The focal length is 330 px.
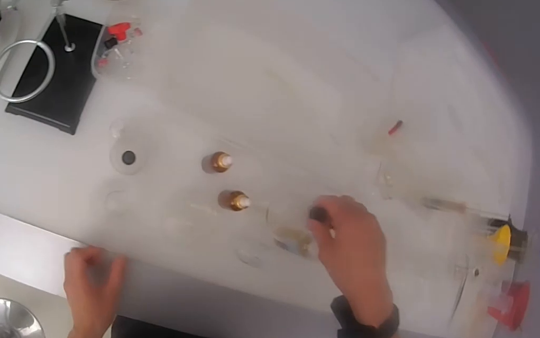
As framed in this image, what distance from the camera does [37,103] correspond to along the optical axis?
1.582ft

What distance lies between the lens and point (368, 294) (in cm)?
32.7

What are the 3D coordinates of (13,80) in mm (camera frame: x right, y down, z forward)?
(-386, -162, 383)

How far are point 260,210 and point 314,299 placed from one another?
0.741ft

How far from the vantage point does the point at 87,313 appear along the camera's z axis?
347 mm

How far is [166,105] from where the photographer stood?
1.597ft

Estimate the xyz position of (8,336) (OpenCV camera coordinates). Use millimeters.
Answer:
(-1097, 693, 915)

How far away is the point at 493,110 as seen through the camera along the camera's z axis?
603 millimetres

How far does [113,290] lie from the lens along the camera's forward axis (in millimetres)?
373

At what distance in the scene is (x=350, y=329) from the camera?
0.343m

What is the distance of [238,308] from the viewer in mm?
555

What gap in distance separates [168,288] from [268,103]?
1.176ft

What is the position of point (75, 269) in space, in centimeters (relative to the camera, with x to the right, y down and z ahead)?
(-25.4, 12.8, 35.8)

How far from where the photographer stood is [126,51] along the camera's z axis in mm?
464
